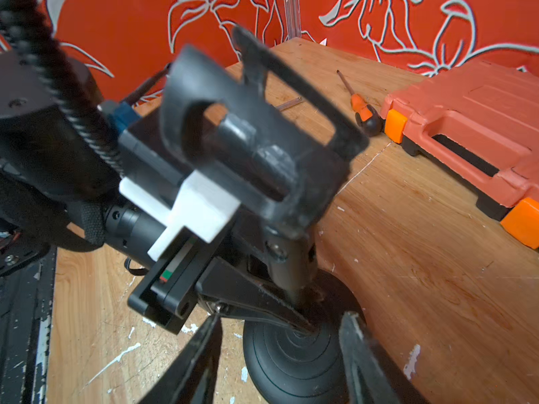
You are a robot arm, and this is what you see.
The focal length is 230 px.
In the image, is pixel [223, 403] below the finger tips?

yes

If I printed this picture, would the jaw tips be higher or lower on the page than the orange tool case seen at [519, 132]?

lower

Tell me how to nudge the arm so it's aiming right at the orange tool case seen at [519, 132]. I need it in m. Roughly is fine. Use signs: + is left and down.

(-0.26, -0.04)

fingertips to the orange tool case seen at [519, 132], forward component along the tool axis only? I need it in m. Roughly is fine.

0.20

